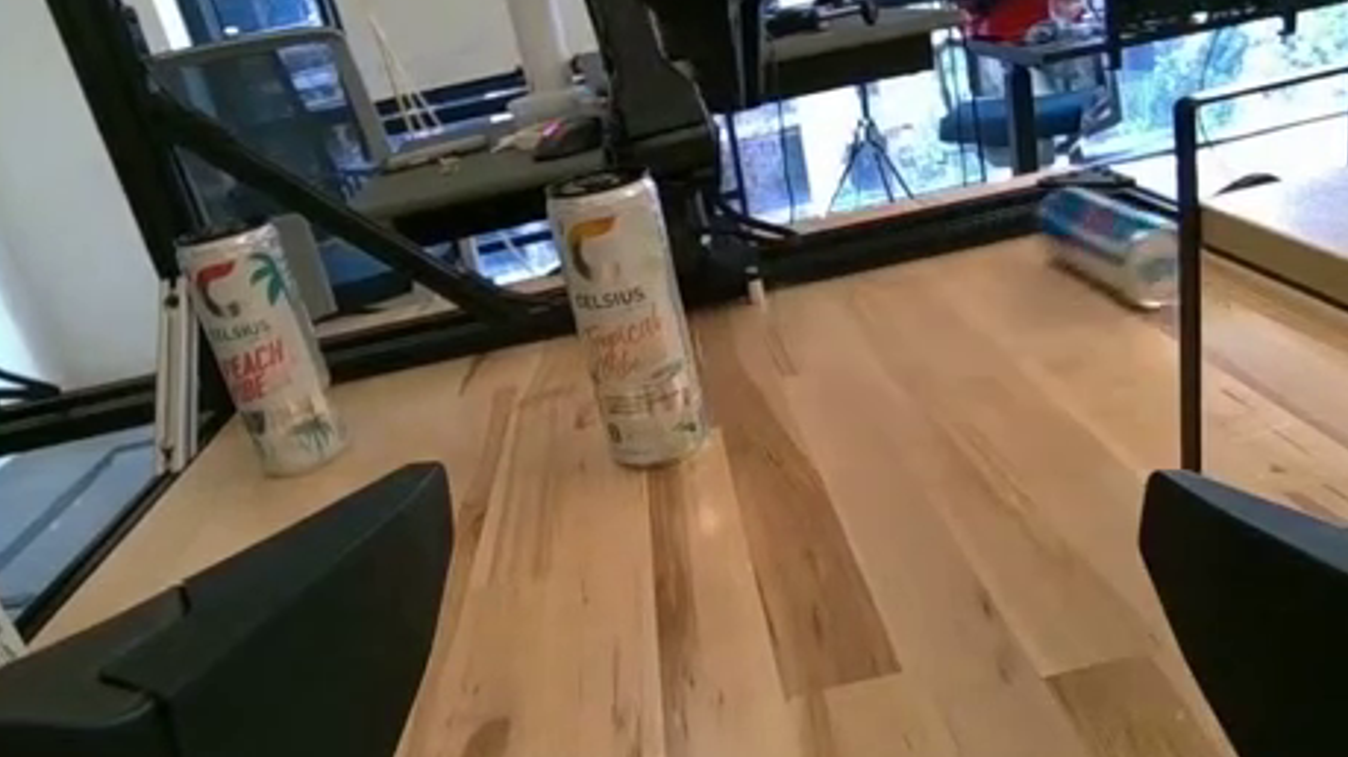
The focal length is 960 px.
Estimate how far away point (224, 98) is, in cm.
218.9
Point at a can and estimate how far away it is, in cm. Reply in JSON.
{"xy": [254, 315], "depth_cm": 56.6}
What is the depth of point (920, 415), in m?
0.52
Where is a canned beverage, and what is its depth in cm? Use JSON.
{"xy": [606, 206], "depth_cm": 48.4}
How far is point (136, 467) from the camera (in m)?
0.67
